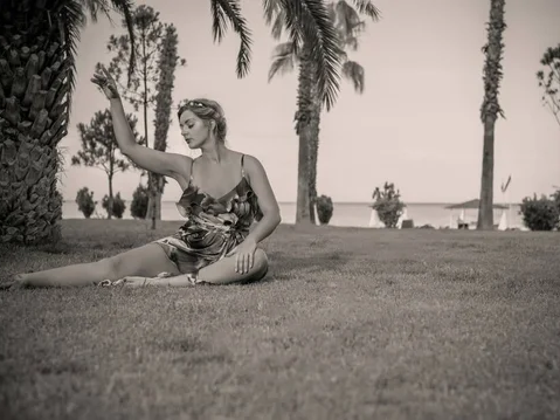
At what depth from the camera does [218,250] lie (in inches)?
196

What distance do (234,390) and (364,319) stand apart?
145 cm

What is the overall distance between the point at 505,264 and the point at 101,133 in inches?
1036

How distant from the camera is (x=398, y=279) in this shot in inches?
221

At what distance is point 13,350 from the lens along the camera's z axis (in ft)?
8.82

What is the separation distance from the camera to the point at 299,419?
1913 millimetres

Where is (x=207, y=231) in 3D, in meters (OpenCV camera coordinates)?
(-0.61, 0.18, 4.95)

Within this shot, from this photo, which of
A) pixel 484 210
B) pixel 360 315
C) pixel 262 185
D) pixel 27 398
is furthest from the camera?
pixel 484 210

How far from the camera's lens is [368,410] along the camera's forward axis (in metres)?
1.99

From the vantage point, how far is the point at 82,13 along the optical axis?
9960 millimetres

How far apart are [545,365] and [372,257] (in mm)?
5575

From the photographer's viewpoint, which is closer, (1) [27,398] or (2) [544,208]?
(1) [27,398]

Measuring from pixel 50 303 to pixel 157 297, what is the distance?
2.31ft

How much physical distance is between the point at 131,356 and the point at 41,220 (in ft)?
19.5

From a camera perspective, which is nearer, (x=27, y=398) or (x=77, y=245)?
(x=27, y=398)

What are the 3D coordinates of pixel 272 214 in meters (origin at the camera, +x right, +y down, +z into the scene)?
(-0.06, 0.04, 4.76)

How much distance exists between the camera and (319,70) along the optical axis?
823cm

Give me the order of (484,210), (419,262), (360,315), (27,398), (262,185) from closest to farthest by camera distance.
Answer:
(27,398)
(360,315)
(262,185)
(419,262)
(484,210)

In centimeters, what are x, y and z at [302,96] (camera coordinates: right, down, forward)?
(83, -423, 2170)

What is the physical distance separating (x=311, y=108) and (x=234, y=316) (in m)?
18.4

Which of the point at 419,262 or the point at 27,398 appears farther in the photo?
the point at 419,262

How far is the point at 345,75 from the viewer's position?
92.0 ft

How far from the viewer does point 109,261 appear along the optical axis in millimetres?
4731
